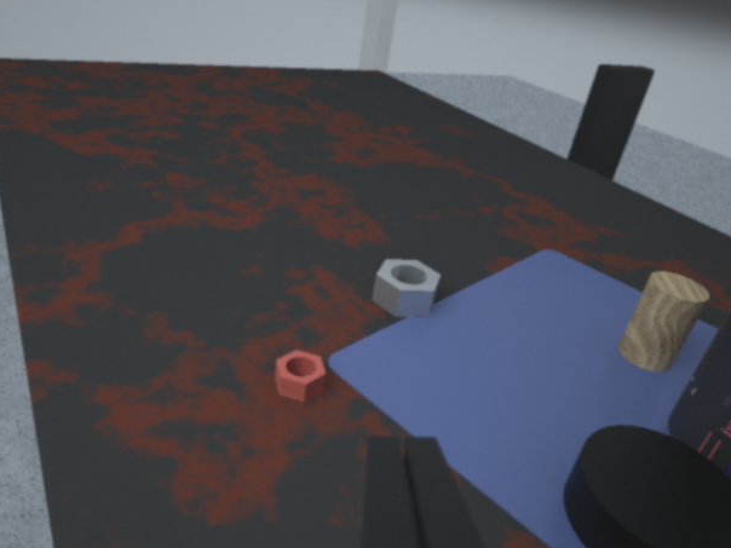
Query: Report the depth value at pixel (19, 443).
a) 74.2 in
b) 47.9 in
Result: b
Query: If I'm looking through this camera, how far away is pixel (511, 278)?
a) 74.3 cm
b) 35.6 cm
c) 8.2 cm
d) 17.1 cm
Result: b
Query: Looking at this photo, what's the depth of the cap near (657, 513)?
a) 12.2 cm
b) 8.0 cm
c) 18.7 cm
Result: c
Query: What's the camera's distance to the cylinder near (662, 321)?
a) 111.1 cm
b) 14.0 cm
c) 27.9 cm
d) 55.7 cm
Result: c
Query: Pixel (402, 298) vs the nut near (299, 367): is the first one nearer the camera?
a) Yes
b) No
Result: b
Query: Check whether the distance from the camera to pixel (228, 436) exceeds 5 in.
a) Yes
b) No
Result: a
